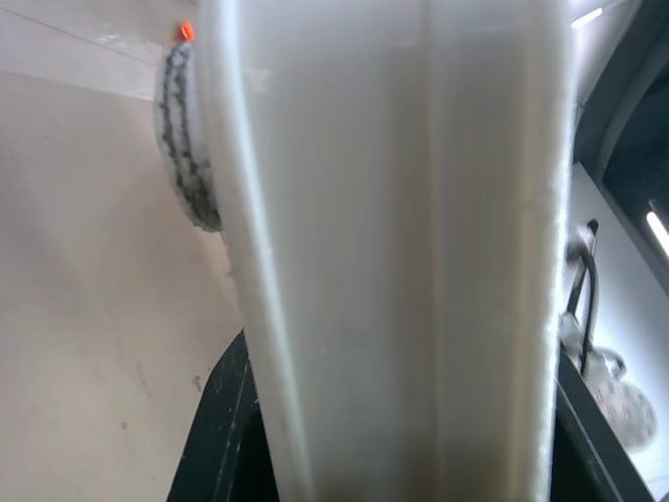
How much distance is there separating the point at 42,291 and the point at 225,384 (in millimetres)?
136

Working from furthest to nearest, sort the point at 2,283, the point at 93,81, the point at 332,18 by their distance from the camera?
the point at 93,81, the point at 2,283, the point at 332,18

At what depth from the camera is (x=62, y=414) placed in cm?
14.8

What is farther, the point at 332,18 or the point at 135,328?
the point at 135,328

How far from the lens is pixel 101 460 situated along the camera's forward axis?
0.506 feet

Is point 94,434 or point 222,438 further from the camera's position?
point 94,434

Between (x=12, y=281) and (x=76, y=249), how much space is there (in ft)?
0.112

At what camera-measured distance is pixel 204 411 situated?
0.064 meters

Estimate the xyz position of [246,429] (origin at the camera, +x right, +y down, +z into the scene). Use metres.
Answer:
(-0.013, 0.026, 0.060)

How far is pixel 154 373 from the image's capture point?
19.5 centimetres

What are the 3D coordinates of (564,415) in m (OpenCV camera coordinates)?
(0.036, 0.025, 0.063)

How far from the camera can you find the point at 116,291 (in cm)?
19.5

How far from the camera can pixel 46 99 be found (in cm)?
20.4

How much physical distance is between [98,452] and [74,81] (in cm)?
19.6

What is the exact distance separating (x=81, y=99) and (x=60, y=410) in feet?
0.555

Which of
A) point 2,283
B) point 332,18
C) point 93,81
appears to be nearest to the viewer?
point 332,18

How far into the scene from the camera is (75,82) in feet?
0.754

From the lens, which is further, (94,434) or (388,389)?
(94,434)

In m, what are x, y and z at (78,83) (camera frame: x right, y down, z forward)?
(-0.146, -0.097, 0.232)

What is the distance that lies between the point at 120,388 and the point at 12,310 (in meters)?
0.053

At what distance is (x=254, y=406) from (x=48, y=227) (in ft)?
0.532

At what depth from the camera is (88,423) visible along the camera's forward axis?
0.156 metres

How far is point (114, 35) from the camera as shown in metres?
0.287
